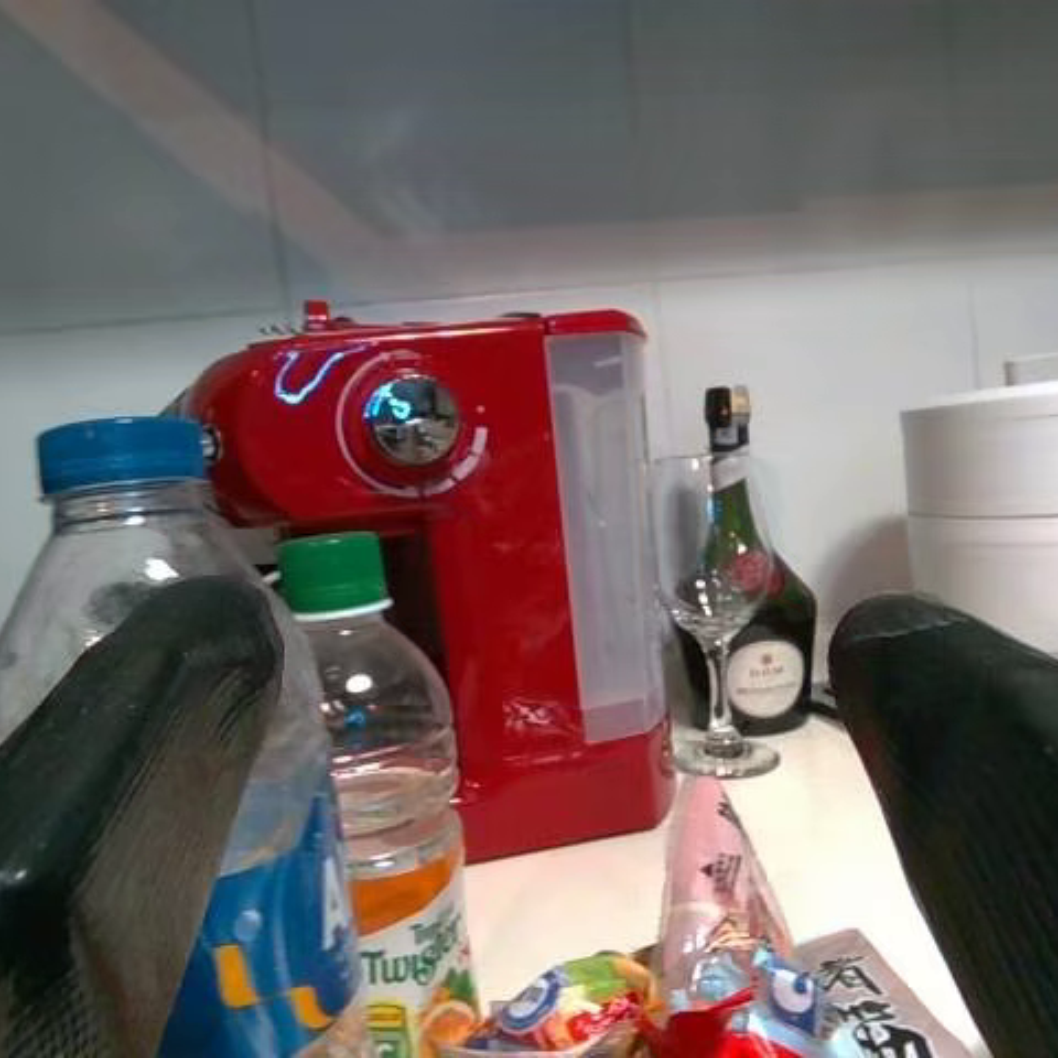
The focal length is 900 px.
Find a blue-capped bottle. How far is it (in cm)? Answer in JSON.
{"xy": [267, 909], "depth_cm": 14.9}
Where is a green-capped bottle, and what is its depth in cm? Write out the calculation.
Location: (364, 750)
Endpoints: (342, 533), (440, 1012)
Apparent span = sqrt((440 - 342)^2 + (1012 - 533)^2) = 489 px
Real span: about 13.4 cm
Depth = focal length * real span / apparent span = 900 * 13.4 / 489 = 24.7 cm
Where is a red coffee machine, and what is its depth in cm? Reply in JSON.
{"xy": [439, 554], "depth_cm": 46.4}
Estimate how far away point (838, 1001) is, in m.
0.266
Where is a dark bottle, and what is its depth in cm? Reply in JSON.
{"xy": [748, 594], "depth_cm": 58.8}
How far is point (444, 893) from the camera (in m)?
0.250
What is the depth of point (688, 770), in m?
0.566
